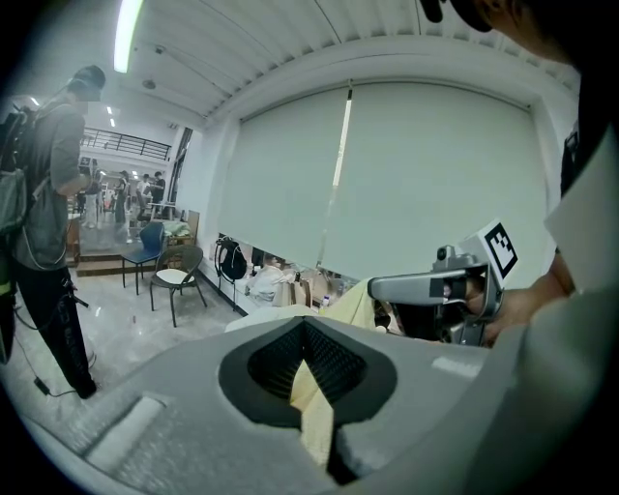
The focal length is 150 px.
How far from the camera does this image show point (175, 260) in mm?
1329

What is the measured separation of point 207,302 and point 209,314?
9.61 inches

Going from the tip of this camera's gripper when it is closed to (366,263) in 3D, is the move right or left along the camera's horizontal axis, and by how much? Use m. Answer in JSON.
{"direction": "right", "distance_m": 0.418}

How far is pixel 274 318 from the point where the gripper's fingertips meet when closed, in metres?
0.969

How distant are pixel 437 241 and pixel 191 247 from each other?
2.162m

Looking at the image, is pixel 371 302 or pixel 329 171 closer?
pixel 371 302

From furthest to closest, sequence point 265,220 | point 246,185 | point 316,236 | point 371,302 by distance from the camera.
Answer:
1. point 246,185
2. point 265,220
3. point 316,236
4. point 371,302

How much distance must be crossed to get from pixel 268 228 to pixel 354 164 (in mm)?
1001

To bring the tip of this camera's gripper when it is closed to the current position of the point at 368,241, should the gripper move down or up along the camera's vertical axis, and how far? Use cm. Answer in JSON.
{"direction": "up", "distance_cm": 7.9}

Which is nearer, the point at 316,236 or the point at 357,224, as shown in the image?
the point at 357,224

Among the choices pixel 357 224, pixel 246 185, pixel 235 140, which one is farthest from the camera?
pixel 235 140

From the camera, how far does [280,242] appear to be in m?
1.402

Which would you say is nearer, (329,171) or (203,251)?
(329,171)

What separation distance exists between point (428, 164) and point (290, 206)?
3.797 feet

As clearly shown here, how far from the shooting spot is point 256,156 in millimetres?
1594

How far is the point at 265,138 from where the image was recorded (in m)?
1.526

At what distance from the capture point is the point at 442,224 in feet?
2.390

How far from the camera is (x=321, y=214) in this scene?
117.5 cm

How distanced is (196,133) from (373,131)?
3.852 m

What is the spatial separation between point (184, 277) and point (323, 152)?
1.673 metres

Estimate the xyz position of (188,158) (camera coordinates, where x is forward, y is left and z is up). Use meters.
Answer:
(2.592, 2.802, 2.060)

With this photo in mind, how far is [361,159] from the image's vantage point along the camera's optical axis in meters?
0.994

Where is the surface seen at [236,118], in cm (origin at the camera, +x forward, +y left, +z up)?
(175.1, 110.8, 200.7)

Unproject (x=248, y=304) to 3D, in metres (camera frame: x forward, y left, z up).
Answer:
(1.398, 0.606, -0.617)

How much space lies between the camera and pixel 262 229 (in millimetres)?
1524

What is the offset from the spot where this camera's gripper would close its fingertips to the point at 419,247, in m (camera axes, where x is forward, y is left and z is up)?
(0.702, -0.724, 0.032)

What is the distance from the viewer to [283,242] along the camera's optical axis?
137.5 centimetres
